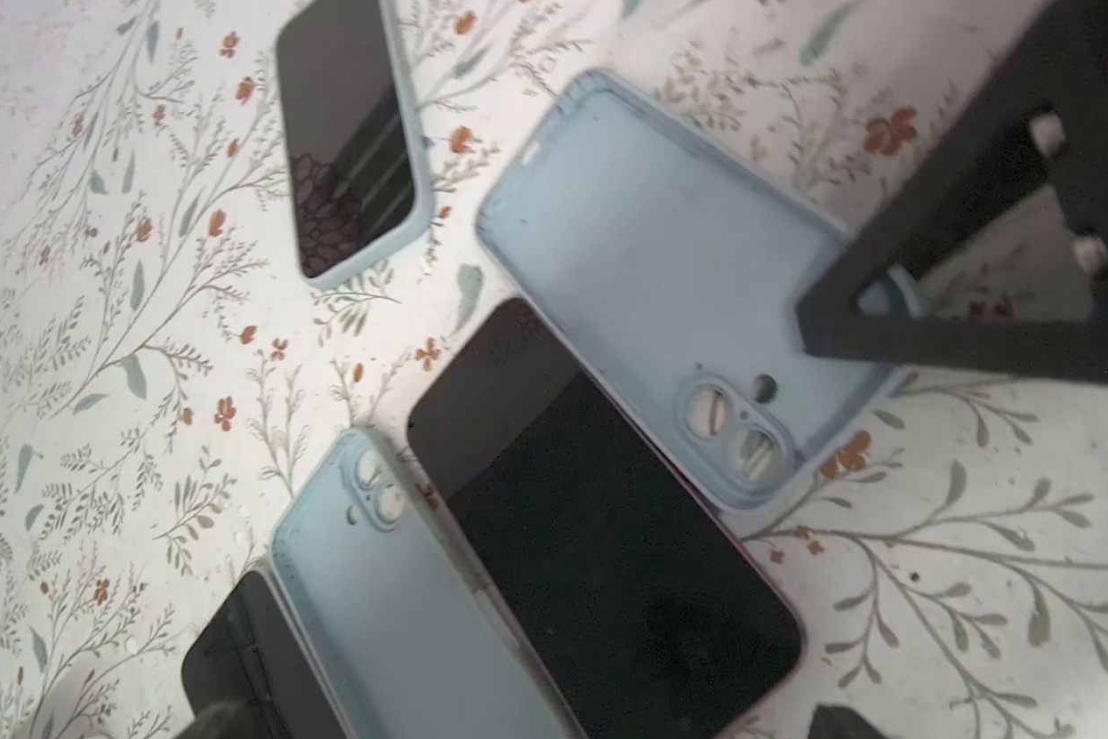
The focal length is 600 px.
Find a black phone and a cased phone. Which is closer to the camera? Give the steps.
Black phone: at (601, 555), depth ≈ 19.1 cm
Cased phone: at (350, 119), depth ≈ 27.5 cm
Comparison: 19.1 < 27.5
Closer: black phone
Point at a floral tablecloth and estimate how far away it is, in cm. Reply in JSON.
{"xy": [1017, 610], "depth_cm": 14.3}
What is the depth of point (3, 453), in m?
0.415
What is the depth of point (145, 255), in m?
0.363
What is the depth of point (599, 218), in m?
0.212
